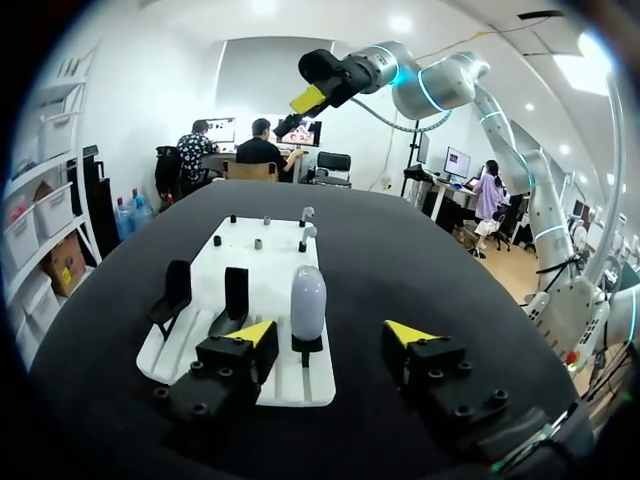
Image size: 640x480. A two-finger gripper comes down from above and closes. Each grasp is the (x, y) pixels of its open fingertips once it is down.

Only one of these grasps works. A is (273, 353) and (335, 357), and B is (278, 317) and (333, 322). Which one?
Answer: B

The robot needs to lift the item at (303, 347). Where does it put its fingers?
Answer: [[274, 315], [336, 316]]

